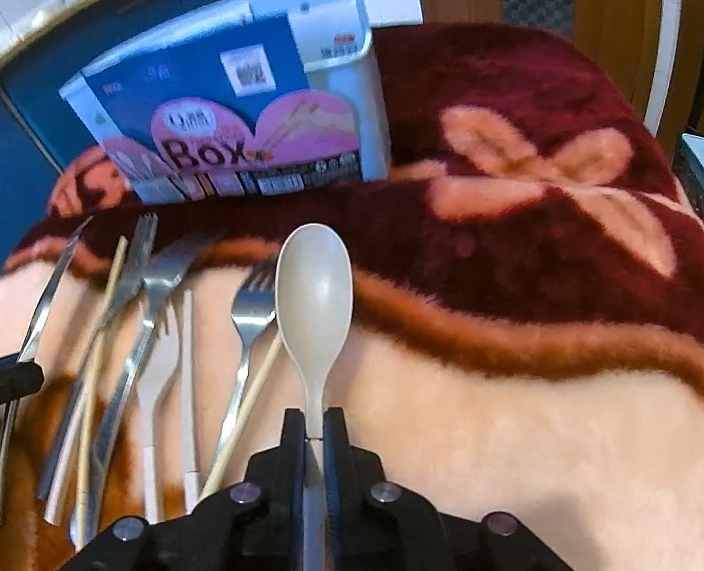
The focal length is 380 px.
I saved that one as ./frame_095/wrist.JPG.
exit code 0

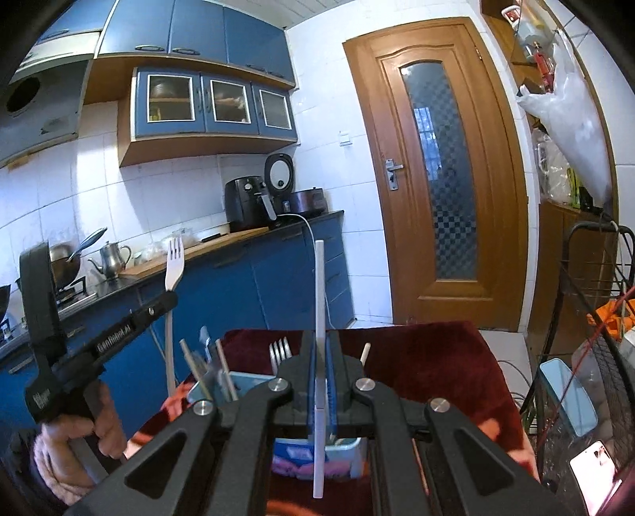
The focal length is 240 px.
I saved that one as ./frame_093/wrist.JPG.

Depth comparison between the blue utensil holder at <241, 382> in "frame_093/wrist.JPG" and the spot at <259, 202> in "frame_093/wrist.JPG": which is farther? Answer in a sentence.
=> Between the spot at <259, 202> in "frame_093/wrist.JPG" and the blue utensil holder at <241, 382> in "frame_093/wrist.JPG", the one that lies farther from the camera is the spot at <259, 202> in "frame_093/wrist.JPG".
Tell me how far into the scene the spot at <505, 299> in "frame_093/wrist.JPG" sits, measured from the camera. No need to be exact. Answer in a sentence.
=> The picture puts the spot at <505, 299> in "frame_093/wrist.JPG" at a depth of 109 centimeters.
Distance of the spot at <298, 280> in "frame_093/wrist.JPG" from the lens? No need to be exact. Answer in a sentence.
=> The spot at <298, 280> in "frame_093/wrist.JPG" has a depth from the camera of 121 centimeters.
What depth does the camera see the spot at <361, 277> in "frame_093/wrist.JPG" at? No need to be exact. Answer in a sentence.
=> In camera coordinates, the spot at <361, 277> in "frame_093/wrist.JPG" has a depth of 160 centimeters.
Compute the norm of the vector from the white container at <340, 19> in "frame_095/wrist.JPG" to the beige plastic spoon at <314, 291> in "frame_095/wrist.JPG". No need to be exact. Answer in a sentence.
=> From the white container at <340, 19> in "frame_095/wrist.JPG" to the beige plastic spoon at <314, 291> in "frame_095/wrist.JPG" it is 16 centimeters.
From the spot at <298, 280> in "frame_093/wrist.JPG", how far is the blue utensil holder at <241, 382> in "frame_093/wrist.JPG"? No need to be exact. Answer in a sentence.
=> Taking depth into account, the spot at <298, 280> in "frame_093/wrist.JPG" and the blue utensil holder at <241, 382> in "frame_093/wrist.JPG" are 95 centimeters apart.
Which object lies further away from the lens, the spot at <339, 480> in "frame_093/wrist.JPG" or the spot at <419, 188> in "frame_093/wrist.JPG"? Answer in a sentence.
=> Comparing the spot at <419, 188> in "frame_093/wrist.JPG" and the spot at <339, 480> in "frame_093/wrist.JPG", the more distant object is the spot at <419, 188> in "frame_093/wrist.JPG".
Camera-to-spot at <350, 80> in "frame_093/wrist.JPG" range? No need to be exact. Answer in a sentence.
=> The camera is separated from the spot at <350, 80> in "frame_093/wrist.JPG" by 113 centimeters.
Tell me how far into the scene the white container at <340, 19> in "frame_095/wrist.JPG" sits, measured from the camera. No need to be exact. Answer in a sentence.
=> The distance from the camera to the white container at <340, 19> in "frame_095/wrist.JPG" is 18 centimeters.
